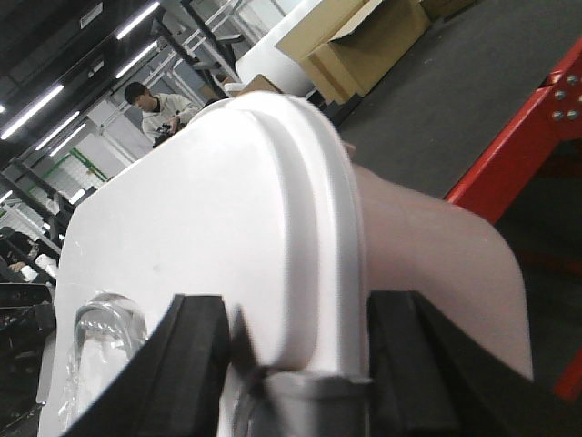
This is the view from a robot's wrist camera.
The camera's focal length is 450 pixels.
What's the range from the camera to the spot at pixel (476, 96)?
Its depth is about 0.978 m.
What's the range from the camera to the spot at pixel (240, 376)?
Its depth is about 0.113 m.
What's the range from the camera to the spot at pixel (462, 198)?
Its depth is about 0.761 m.
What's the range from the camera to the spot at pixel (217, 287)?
Its depth is about 0.135 m.
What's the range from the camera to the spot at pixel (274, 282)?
Its depth is about 0.110 m.
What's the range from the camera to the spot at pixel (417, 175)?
Its depth is about 0.906 m.
